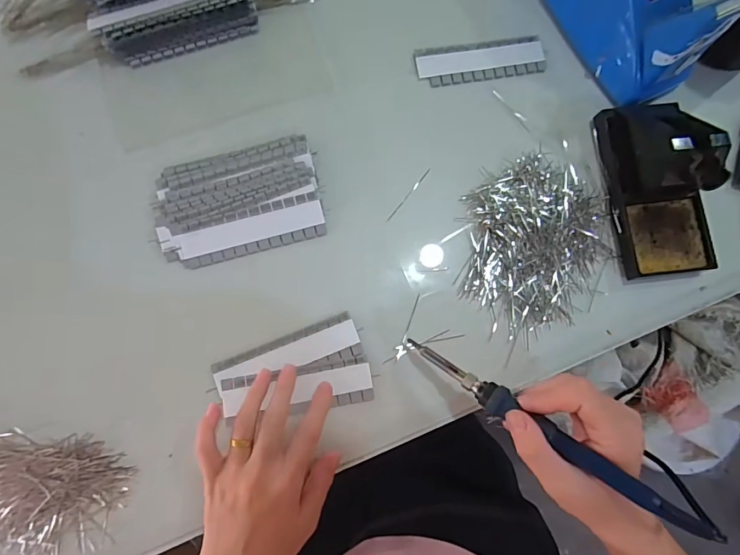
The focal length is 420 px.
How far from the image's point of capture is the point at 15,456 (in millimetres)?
338

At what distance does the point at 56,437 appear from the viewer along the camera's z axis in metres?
0.34

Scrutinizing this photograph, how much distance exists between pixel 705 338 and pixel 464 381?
678 millimetres

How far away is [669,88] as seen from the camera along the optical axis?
0.40 m

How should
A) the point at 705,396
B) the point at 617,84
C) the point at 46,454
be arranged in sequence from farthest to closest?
the point at 705,396 → the point at 617,84 → the point at 46,454

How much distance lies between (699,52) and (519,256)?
0.747 ft

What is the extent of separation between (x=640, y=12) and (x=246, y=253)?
0.40 m

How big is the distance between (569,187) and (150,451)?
43.1 centimetres

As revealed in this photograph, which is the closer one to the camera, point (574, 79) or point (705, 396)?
point (574, 79)

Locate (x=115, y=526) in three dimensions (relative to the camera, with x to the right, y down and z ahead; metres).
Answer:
(-0.203, 0.199, 0.332)

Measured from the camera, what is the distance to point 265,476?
12.05 inches

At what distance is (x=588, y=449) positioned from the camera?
276 millimetres

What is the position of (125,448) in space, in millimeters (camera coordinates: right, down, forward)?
(-201, 140, 343)

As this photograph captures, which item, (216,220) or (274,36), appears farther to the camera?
(274,36)

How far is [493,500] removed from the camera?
42.1 centimetres

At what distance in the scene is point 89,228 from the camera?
0.38m

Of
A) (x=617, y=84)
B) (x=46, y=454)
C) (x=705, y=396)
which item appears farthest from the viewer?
(x=705, y=396)

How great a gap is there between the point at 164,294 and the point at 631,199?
1.403 ft

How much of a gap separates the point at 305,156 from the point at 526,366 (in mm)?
272

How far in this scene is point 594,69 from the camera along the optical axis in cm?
40.5

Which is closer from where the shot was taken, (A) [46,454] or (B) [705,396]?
(A) [46,454]

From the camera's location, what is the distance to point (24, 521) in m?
0.33

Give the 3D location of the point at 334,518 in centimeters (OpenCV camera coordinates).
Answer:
(-3.6, 24.2, 41.8)
